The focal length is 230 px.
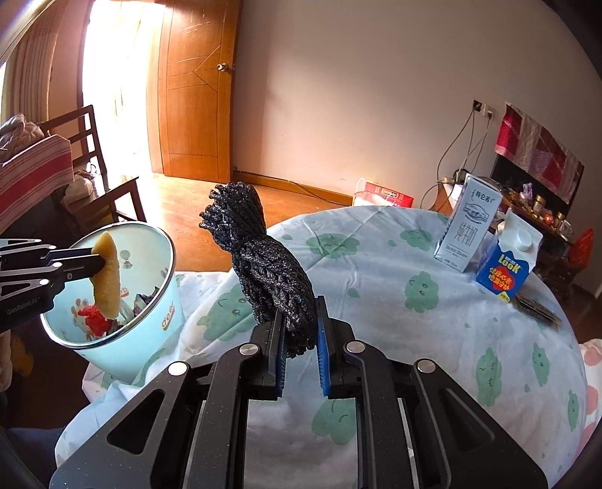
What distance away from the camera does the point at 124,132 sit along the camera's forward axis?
237.4 cm

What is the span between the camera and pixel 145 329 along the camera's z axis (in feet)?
0.626

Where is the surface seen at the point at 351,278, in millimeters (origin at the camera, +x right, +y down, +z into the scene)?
(58, 34, 243)

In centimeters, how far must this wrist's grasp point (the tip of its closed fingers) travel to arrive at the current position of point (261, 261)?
3.5

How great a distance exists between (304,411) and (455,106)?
1717 millimetres

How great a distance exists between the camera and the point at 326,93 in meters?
1.310

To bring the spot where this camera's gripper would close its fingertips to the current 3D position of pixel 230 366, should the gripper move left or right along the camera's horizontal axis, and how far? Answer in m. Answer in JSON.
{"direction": "left", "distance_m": 0.023}

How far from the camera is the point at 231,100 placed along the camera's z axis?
1.402 m

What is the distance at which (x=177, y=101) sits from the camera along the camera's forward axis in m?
1.465

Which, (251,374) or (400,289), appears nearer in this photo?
(251,374)

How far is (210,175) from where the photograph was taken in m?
1.808

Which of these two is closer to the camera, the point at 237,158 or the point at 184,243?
the point at 184,243

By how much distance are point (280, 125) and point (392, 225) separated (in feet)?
4.891

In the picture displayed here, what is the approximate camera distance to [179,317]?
0.913 ft

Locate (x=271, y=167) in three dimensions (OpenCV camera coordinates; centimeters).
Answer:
(-21.1, -62.6, 175.7)

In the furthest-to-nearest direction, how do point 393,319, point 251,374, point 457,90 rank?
point 457,90 → point 393,319 → point 251,374

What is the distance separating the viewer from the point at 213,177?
1816 millimetres

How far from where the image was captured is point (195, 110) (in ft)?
4.877

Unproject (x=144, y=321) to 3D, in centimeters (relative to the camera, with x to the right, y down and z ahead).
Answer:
(-15.1, 7.3, 18.5)

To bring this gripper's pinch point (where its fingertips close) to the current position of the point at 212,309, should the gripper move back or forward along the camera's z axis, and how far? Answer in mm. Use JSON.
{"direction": "forward", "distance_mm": 62}

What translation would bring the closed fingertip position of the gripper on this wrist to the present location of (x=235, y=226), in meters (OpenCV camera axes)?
(-0.041, -0.050, 0.015)

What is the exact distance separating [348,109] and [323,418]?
1.618 m

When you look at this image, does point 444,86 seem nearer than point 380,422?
No

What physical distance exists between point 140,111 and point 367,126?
323.4 cm

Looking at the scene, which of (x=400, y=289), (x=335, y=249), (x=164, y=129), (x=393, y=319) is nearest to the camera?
(x=393, y=319)

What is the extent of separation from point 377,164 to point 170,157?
178.2 cm

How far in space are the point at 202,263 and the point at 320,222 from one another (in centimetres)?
93.8
